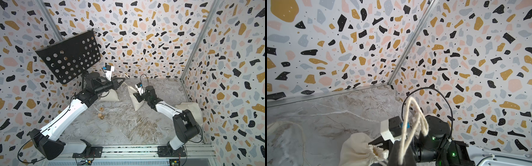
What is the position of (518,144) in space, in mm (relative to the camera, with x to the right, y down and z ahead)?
(623, 300, 493)

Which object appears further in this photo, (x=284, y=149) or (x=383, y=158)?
(x=284, y=149)

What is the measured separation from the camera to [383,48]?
0.630 meters

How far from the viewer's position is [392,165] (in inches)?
2.41

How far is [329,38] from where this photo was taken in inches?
16.08

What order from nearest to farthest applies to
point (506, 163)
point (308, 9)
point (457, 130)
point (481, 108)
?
point (506, 163) < point (308, 9) < point (481, 108) < point (457, 130)

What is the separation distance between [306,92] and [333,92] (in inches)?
4.24

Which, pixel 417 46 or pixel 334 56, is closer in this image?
pixel 334 56

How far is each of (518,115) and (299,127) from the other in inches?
38.82

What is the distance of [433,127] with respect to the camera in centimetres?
23.3

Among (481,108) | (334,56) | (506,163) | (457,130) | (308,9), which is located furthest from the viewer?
(457,130)

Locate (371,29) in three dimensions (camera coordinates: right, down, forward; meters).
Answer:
(-0.136, -0.237, 0.500)

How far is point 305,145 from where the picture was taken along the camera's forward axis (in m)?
0.353

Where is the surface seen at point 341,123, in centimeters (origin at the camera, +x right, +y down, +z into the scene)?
(-26.7, 17.6, 46.7)

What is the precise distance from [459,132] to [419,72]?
47.2 cm

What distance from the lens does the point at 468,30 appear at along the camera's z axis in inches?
22.55

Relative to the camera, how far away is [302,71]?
41.4 cm

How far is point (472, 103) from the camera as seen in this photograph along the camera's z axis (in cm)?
59.4

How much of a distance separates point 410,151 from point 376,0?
20.53 inches

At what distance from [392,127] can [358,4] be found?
43.5cm

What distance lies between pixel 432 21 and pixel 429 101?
51.8 cm

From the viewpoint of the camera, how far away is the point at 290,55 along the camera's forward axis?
35.9 cm

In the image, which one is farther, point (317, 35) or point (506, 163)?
point (317, 35)
